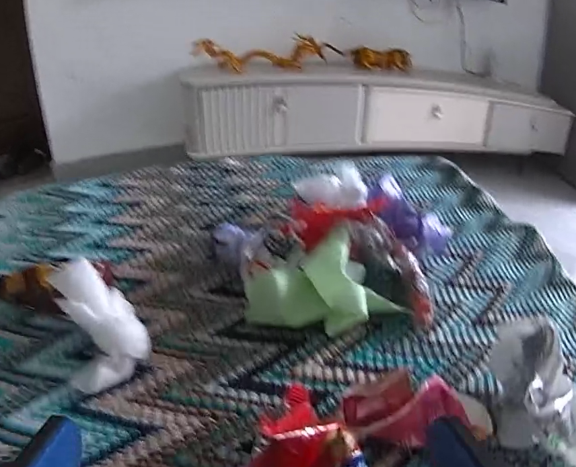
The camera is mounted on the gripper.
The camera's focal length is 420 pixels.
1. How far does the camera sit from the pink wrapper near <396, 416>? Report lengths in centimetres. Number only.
16.4
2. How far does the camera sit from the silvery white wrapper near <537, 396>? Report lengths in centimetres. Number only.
16.0
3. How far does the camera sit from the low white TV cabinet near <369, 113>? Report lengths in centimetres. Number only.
148.6
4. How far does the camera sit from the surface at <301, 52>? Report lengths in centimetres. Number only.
148.0
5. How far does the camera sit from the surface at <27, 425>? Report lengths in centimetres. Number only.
17.4
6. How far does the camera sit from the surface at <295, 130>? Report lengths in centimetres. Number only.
145.3
